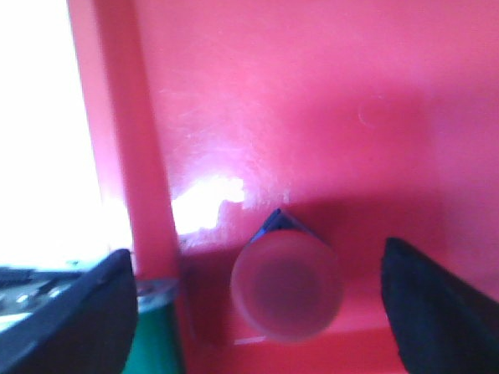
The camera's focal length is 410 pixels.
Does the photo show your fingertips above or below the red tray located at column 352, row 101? below
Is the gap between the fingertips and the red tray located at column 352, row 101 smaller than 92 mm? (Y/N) N
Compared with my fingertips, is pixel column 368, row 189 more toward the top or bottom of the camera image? top
